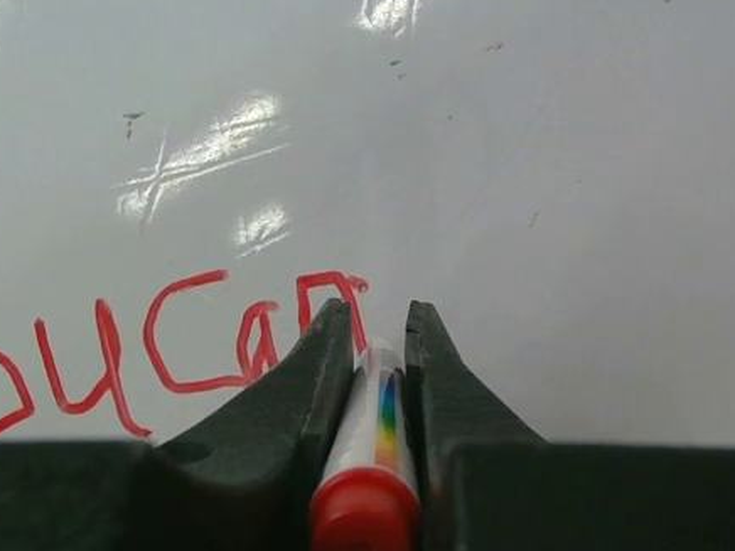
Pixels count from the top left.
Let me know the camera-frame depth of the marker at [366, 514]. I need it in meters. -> 0.075 m
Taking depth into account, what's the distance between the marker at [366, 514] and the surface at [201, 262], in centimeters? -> 14.5 cm
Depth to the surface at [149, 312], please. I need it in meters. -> 0.212 m
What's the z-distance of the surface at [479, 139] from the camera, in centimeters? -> 20.2 cm
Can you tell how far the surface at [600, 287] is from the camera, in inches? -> 8.3 in
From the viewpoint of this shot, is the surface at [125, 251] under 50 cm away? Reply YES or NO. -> YES
